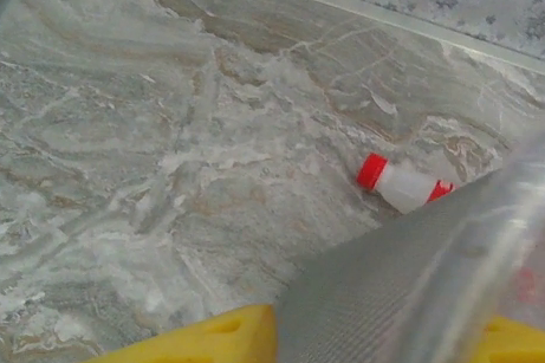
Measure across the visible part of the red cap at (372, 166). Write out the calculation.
Physical span ≈ 3.1 cm
Endpoints: (363, 186), (379, 155)
Apparent span = √((379 - 363)² + (186 - 155)²) = 35 px
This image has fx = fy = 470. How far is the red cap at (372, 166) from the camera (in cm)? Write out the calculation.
Distance = focal length × physical span / apparent span = 470 × 3.1 / 35 = 41.6 cm
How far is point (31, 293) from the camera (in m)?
0.307
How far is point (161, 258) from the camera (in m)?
0.340
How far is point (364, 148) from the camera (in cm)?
42.9
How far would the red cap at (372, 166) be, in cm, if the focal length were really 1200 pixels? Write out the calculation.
Distance = focal length × physical span / apparent span = 1200 × 3.1 / 35 = 106.3 cm
